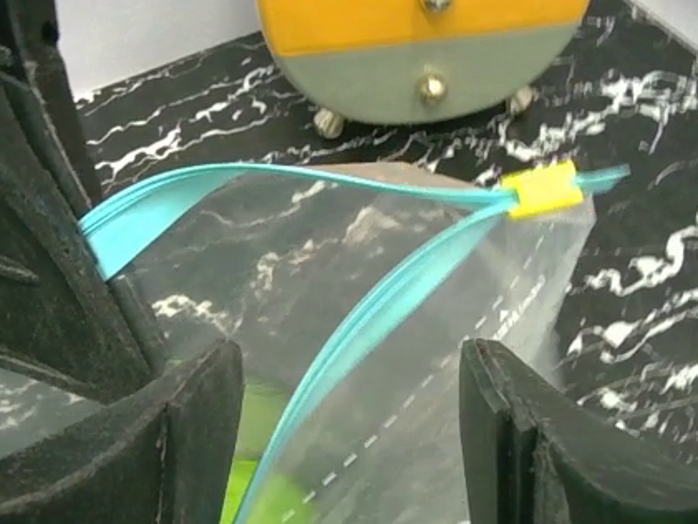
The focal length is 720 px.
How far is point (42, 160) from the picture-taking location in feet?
0.496

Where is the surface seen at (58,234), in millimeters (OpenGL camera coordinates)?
(-58, 5, -148)

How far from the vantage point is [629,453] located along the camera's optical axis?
8.4cm

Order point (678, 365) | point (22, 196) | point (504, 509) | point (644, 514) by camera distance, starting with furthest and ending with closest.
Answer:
point (678, 365), point (22, 196), point (504, 509), point (644, 514)

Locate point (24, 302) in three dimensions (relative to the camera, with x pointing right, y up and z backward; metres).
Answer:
(-0.069, -0.009, -0.156)

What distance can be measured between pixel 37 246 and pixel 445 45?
39.7 centimetres

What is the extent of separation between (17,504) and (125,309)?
4.00 inches

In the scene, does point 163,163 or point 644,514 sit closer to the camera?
point 644,514

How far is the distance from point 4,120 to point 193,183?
0.123 feet

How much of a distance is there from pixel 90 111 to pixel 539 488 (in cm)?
60.5

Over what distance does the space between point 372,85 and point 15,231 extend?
0.396m

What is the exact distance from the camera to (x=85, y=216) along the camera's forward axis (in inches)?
6.11

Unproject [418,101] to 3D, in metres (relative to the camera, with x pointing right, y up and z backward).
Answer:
(0.052, 0.119, -0.535)

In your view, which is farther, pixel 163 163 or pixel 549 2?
pixel 163 163

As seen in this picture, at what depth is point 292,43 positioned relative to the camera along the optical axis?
48.1cm

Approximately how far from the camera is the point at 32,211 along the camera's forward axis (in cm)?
14.5

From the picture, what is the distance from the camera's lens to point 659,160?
1.781ft

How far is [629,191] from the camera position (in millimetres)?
525

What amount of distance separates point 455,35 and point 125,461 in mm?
454

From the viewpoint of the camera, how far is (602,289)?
1.562 feet

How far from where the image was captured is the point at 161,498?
0.096m

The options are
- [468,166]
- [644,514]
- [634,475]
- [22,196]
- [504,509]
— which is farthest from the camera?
[468,166]

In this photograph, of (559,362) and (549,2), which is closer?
(559,362)
